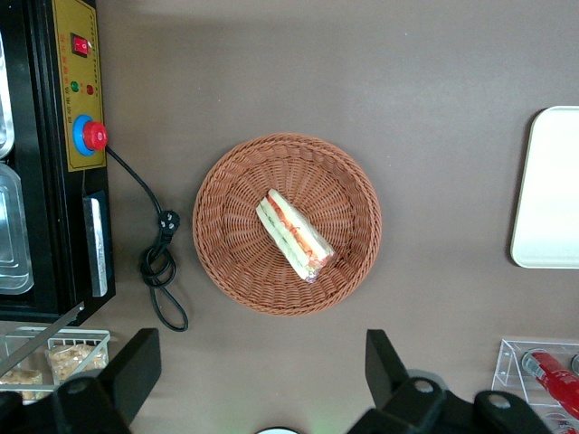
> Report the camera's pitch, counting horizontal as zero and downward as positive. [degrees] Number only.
77
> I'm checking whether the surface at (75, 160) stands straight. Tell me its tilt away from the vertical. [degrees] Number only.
1
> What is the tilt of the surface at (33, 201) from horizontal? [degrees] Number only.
3
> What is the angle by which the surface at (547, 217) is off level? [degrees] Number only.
0
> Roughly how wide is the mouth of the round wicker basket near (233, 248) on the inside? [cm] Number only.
27.4
